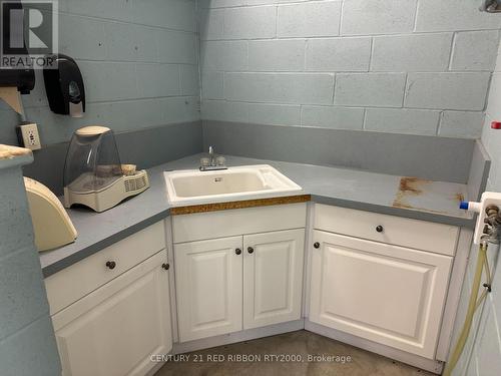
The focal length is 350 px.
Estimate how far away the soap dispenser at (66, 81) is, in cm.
149.7
